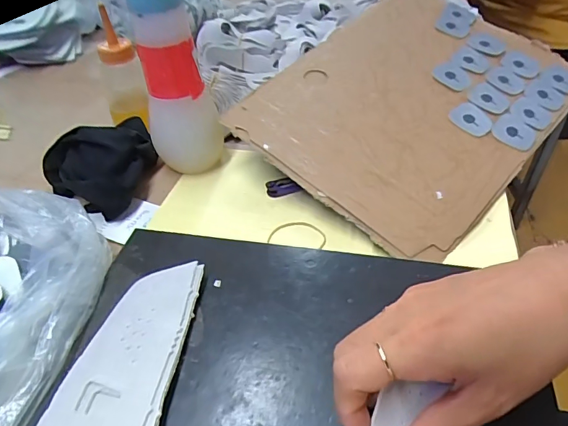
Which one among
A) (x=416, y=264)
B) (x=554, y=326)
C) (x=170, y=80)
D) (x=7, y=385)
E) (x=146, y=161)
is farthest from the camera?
(x=146, y=161)

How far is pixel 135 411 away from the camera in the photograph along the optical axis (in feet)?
0.78

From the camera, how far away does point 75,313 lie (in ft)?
0.94

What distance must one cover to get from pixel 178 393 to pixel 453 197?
26.5cm

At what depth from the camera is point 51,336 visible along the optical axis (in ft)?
0.87

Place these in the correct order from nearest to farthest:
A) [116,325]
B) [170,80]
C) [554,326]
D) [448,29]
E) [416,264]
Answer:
[554,326], [116,325], [416,264], [170,80], [448,29]

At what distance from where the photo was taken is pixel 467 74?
0.45m

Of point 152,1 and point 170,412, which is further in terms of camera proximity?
point 152,1

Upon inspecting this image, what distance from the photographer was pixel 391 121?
16.17 inches

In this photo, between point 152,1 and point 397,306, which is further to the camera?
point 152,1

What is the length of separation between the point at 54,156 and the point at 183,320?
243mm

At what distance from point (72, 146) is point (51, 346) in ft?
0.67

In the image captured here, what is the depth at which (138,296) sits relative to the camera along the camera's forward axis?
0.29 m

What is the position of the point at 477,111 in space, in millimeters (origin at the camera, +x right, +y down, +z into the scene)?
(191, -100, 419)

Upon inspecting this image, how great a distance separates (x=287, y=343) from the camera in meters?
0.28

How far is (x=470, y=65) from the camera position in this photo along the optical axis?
0.46 meters

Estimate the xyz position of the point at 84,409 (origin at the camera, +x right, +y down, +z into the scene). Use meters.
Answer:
(-0.113, 0.111, 0.241)

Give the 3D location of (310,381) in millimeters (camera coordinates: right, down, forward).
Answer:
(16, 102, 257)

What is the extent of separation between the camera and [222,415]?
0.799 feet

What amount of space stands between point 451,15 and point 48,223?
479 millimetres

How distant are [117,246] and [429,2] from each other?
463 mm

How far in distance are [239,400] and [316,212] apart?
0.610ft

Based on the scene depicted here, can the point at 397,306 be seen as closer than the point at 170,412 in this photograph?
Yes
